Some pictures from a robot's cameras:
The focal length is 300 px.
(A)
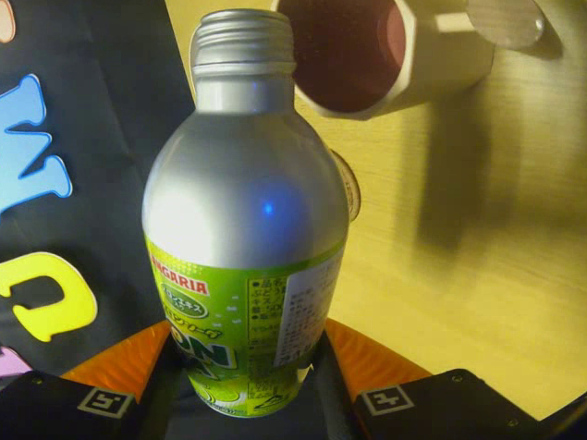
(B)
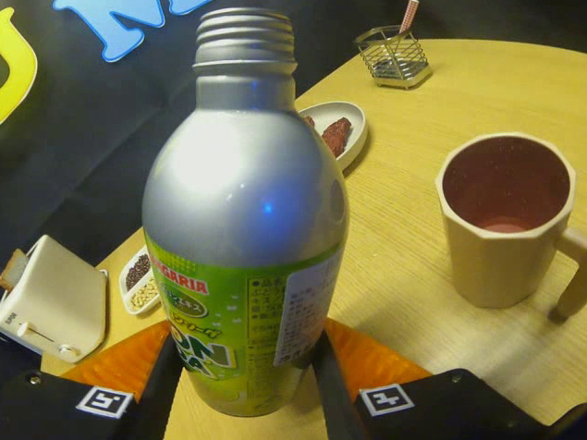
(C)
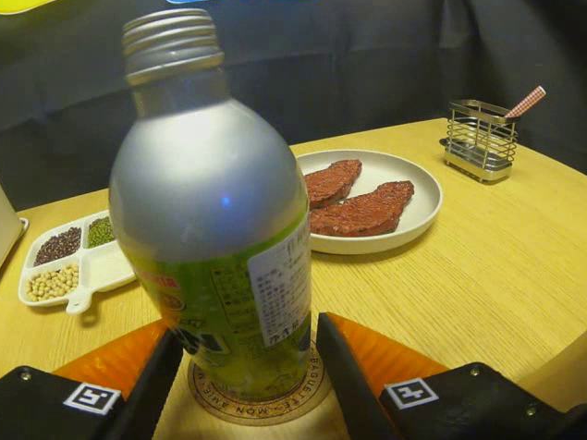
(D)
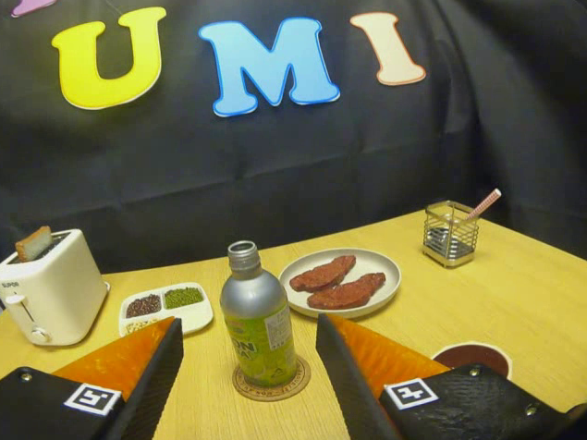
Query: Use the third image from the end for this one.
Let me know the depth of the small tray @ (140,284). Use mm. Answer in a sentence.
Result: It's 383 mm away.
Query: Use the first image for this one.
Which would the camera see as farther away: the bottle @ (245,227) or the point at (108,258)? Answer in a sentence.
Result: The point at (108,258) is further.
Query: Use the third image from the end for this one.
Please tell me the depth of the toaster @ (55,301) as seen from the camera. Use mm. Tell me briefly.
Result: Maybe 287 mm.
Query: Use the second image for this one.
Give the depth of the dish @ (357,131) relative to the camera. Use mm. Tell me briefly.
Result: Approximately 386 mm.
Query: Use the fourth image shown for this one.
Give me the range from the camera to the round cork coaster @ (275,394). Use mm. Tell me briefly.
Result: 264 mm from the camera.
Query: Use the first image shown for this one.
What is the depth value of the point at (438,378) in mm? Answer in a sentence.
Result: I'd say 75 mm.
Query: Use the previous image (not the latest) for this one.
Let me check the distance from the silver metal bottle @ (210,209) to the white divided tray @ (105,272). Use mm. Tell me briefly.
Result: Roughly 218 mm.
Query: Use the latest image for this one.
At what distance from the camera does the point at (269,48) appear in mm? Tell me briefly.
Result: 637 mm, roughly.
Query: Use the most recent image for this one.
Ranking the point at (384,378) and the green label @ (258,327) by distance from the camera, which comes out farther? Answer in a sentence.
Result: I think the green label @ (258,327).
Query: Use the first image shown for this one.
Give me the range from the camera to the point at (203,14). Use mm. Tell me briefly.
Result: 350 mm or so.
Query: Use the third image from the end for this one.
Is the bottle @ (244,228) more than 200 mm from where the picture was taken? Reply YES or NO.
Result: NO.
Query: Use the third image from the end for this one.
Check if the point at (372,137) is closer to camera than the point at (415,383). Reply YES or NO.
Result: NO.
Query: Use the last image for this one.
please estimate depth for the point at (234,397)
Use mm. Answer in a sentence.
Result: It's 264 mm away.
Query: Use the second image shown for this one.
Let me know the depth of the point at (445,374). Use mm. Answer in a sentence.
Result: Its depth is about 76 mm.
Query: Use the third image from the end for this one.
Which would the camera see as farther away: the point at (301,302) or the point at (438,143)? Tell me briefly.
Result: Probably the point at (438,143).
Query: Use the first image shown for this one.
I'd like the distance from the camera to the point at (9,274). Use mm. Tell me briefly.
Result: 504 mm or so.
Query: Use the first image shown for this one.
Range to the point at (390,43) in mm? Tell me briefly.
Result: 172 mm or so.
